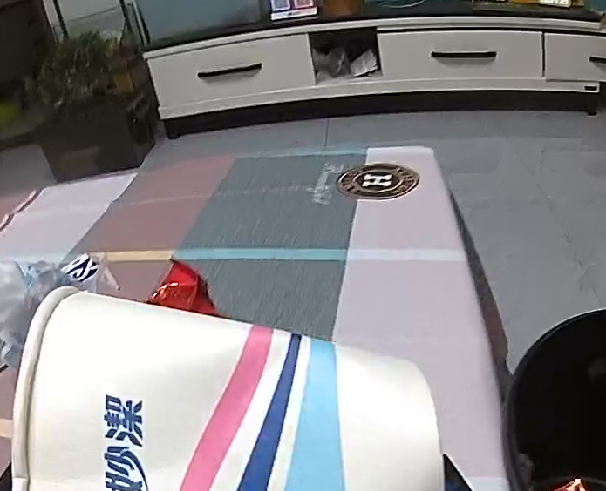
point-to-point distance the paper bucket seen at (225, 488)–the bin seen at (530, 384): 10.1in
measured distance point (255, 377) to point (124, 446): 1.2in
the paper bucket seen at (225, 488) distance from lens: 3.7in
